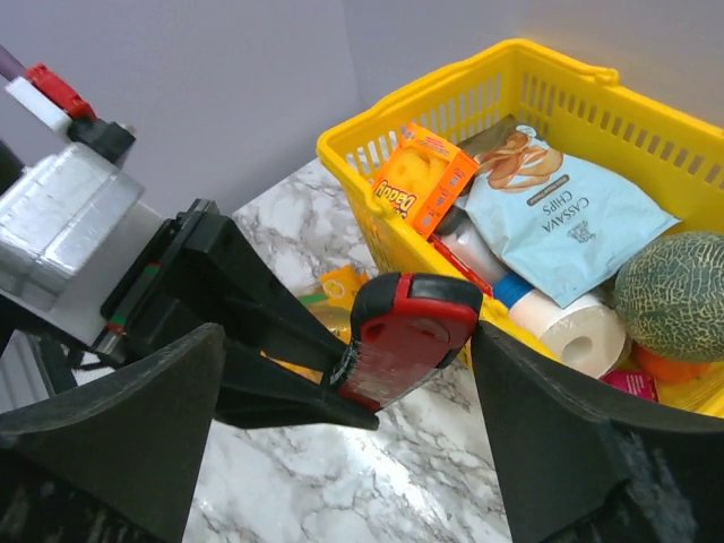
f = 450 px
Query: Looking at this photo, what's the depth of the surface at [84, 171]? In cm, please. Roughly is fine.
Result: 13 centimeters
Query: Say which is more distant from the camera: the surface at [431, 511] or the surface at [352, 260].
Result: the surface at [352, 260]
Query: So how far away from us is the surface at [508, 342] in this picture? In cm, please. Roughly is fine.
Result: 12 centimeters
